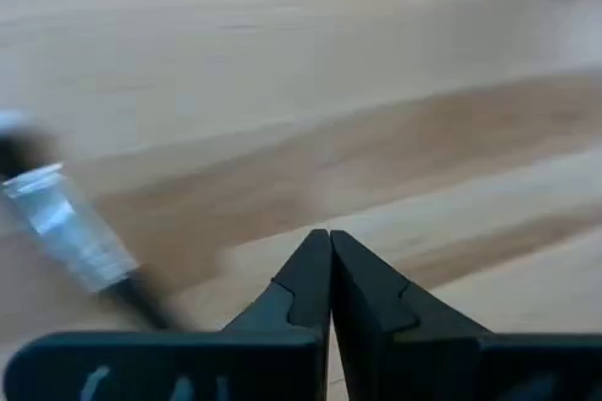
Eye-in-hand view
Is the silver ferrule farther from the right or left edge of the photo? right
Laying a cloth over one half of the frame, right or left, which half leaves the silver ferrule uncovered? right
